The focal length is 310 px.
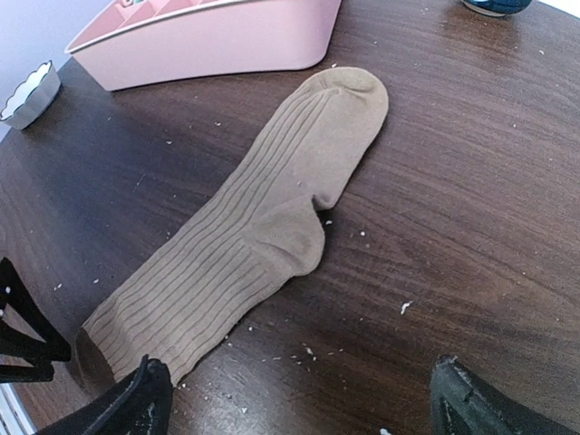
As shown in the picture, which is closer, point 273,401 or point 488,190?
point 273,401

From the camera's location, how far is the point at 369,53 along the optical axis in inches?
9.81

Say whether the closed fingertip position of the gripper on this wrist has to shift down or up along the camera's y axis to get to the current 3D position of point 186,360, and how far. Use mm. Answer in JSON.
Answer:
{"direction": "down", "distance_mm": 32}

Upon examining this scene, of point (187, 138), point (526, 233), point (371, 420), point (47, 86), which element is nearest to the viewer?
point (371, 420)

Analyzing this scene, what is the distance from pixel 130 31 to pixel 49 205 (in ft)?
0.655

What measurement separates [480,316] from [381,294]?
0.192 feet

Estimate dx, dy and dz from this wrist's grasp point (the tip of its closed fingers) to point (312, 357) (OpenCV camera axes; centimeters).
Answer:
(0.8, 2.1, 5.9)

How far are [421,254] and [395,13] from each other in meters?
0.274

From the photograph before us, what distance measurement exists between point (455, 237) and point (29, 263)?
37.5 centimetres

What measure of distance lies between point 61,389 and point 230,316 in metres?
0.167

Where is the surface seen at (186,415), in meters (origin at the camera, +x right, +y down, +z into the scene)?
(-0.064, 0.118, 0.147)

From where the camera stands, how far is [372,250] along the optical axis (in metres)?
0.170

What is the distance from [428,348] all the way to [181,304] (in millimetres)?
146

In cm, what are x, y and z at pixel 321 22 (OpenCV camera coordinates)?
(2.2, -16.0, 22.0)

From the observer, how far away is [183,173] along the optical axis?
0.228 metres

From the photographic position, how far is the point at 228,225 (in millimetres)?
197

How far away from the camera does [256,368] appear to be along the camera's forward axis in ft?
0.504

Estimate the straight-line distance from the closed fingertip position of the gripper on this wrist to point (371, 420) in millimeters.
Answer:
72

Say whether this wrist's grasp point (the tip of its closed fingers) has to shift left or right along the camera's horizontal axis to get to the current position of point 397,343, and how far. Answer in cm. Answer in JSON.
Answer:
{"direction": "right", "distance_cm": 5.2}

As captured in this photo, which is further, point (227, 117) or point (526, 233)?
point (227, 117)

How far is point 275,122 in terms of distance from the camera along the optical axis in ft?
0.713

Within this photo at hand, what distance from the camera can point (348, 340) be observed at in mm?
151

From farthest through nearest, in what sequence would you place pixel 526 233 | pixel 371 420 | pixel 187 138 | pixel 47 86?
pixel 47 86
pixel 187 138
pixel 526 233
pixel 371 420

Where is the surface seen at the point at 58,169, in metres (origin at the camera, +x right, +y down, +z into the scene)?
(-0.277, -0.053, 0.285)

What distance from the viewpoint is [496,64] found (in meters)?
0.217

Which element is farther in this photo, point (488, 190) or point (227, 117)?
point (227, 117)

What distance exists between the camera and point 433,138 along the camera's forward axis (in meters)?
0.195
